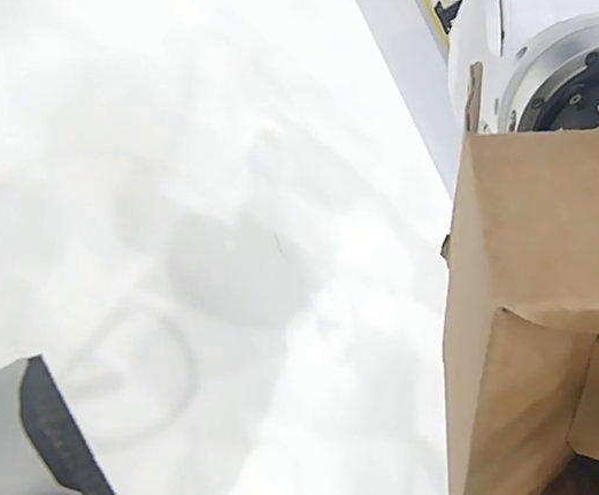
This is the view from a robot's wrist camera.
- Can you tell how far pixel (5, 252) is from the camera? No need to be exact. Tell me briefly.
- Pixel (5, 252) is at a depth of 0.25 meters.
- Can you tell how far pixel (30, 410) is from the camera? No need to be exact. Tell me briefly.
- Pixel (30, 410) is at a depth of 0.09 meters.
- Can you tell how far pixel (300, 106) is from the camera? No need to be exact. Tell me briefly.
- Pixel (300, 106) is at a depth of 0.49 meters.
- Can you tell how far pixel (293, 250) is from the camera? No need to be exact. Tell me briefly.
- Pixel (293, 250) is at a depth of 0.42 meters.
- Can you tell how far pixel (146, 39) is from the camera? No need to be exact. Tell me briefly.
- Pixel (146, 39) is at a depth of 0.37 meters.
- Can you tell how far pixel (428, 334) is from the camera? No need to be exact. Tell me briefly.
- Pixel (428, 334) is at a depth of 0.56 meters.
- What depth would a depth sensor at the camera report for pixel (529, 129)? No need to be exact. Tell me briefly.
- The distance from the camera to pixel (529, 129) is 0.24 meters.
